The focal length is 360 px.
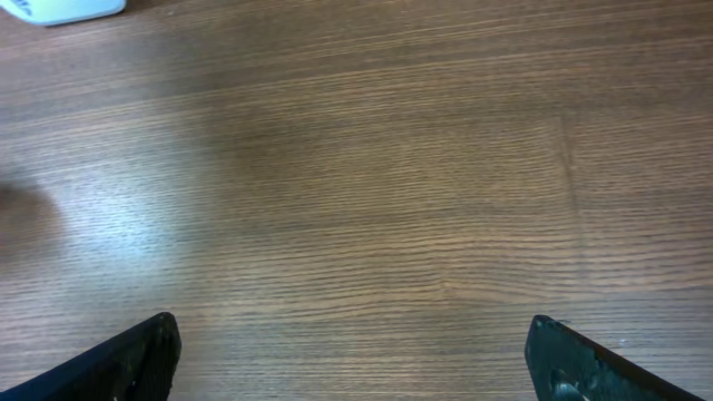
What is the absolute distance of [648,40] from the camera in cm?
21.6

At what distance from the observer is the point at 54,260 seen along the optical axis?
0.752 ft

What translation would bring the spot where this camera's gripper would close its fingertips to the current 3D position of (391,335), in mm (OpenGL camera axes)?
(21, -39, -100)

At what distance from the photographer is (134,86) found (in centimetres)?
25.3

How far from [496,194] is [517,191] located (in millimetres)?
12

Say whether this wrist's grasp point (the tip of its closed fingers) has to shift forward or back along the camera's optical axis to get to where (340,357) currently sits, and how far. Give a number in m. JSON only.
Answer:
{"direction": "forward", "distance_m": 0.101}

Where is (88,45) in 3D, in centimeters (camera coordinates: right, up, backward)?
(-19.7, 11.5, -26.7)

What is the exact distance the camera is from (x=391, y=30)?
0.24m

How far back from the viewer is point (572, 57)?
0.720ft

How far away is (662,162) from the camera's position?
7.82 inches

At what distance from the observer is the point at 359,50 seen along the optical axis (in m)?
0.24

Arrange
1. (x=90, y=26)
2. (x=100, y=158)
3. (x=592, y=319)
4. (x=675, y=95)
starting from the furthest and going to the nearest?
1. (x=90, y=26)
2. (x=100, y=158)
3. (x=675, y=95)
4. (x=592, y=319)

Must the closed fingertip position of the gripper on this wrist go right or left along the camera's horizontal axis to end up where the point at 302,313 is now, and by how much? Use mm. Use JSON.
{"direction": "left", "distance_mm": 28}

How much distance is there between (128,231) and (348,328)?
15.1cm

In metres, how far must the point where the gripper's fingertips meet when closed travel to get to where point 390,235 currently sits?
0.12

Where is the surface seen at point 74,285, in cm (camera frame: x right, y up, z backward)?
(-17.4, -5.4, -22.3)

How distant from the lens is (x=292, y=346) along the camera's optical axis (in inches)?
7.86

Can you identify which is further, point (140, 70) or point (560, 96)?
point (140, 70)

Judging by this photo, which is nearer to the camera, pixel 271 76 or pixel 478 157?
pixel 478 157

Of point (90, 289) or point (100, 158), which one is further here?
point (100, 158)

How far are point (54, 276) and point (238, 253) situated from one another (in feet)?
0.40

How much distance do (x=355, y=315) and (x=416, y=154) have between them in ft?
0.33

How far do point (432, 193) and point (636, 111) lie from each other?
0.416ft

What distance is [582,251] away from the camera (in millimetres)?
193

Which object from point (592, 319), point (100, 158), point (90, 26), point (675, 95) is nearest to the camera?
point (592, 319)

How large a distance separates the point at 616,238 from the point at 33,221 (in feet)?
1.17

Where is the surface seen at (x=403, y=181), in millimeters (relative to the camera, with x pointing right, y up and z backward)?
(30, 11, -214)
